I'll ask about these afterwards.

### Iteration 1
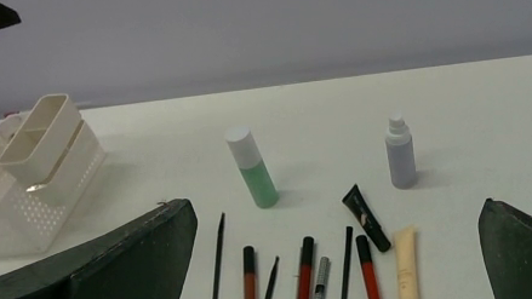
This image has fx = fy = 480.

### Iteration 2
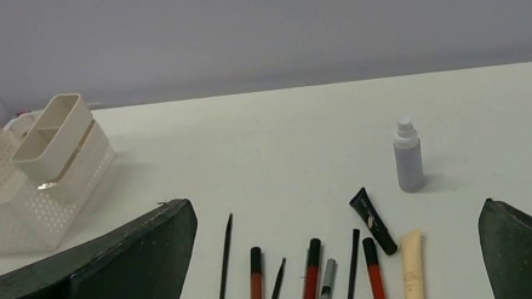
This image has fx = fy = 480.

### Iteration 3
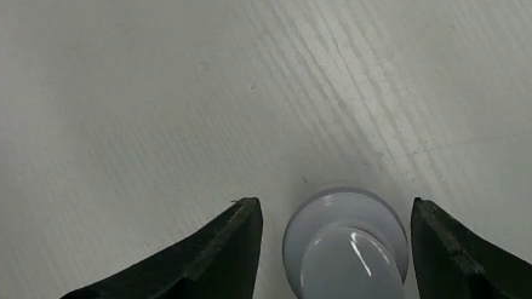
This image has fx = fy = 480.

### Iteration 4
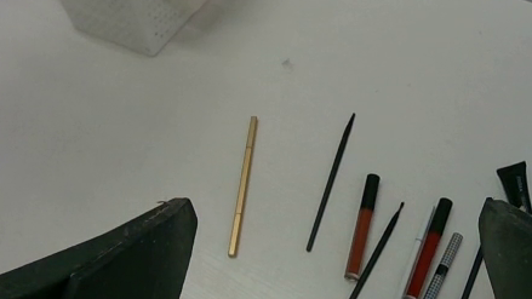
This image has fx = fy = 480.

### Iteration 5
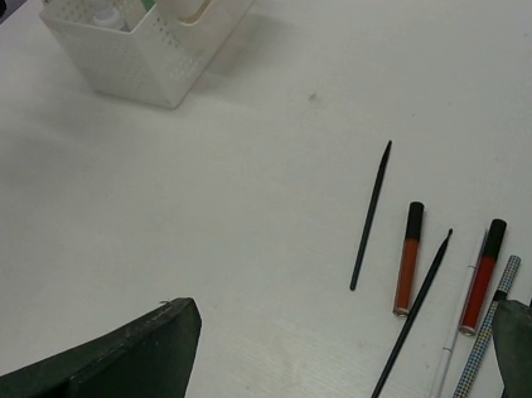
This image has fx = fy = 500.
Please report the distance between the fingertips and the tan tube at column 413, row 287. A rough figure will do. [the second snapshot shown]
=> 35 cm
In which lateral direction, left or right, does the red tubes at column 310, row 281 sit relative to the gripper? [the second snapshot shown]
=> left
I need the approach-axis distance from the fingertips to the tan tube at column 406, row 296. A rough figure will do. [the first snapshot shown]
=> 11 cm
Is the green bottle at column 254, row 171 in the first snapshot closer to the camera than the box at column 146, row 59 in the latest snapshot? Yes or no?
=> no
